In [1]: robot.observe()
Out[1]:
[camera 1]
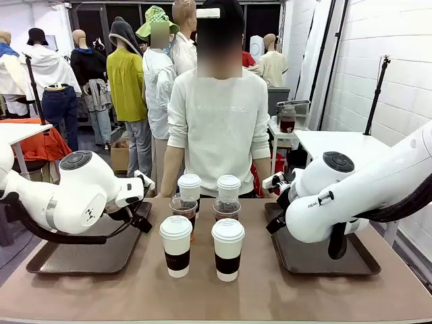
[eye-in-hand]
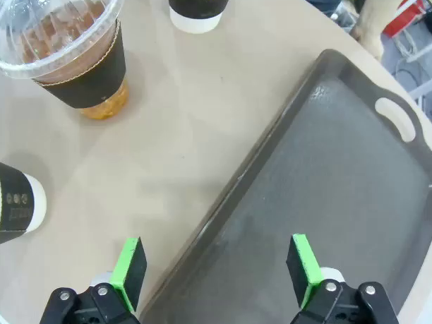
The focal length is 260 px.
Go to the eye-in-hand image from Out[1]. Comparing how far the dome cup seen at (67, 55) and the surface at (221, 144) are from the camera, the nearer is the dome cup seen at (67, 55).
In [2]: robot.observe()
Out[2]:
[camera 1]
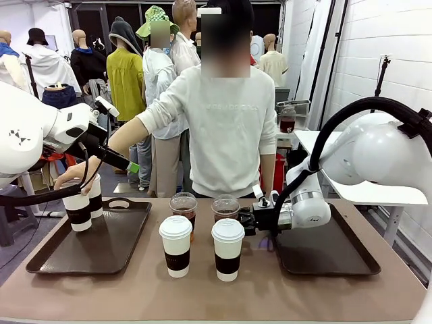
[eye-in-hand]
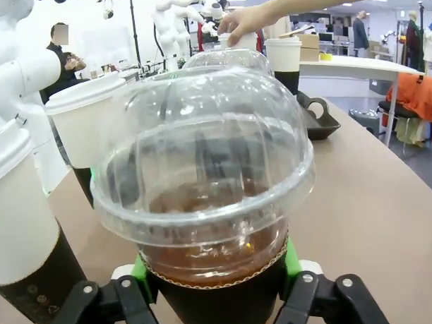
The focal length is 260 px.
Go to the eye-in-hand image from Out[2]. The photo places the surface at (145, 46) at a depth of 2.343 m.
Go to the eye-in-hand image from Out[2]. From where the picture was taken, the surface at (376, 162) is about 0.352 m away.
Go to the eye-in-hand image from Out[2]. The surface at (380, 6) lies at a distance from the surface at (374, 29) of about 0.632 m.
